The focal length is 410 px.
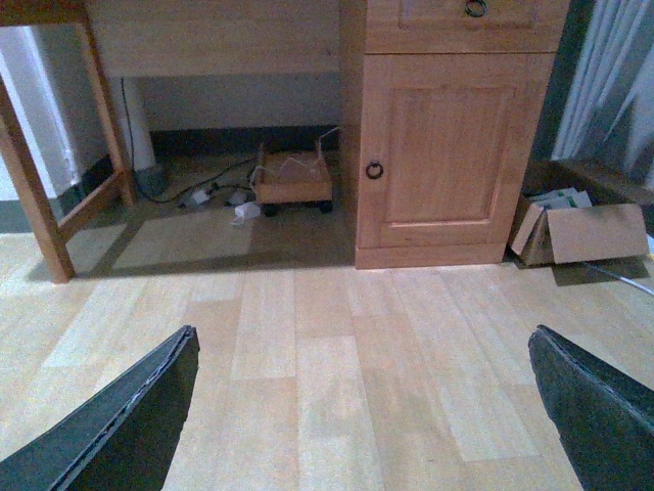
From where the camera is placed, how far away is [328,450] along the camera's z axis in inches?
25.66

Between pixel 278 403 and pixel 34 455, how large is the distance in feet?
2.340

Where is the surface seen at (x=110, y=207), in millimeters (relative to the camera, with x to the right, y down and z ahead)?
(-763, -152, 1426)

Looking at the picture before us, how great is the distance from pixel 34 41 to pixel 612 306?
5.389 feet

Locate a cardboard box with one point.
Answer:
[582, 230]

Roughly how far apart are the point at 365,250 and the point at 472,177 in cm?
32.2

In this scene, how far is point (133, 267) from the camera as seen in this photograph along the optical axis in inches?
43.75

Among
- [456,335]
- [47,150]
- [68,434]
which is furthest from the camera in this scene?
[47,150]

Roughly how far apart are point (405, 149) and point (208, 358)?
0.630 metres

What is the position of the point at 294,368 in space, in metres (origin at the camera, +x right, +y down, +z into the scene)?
(-0.064, 0.233, 0.802)

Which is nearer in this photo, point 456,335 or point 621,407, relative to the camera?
point 621,407

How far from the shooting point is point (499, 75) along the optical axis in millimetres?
869

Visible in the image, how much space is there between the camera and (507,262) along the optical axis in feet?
3.619

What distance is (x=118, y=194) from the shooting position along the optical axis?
56.92 inches

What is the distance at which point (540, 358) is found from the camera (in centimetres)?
9.6

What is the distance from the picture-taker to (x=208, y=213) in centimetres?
138.7

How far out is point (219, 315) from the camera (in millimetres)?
939
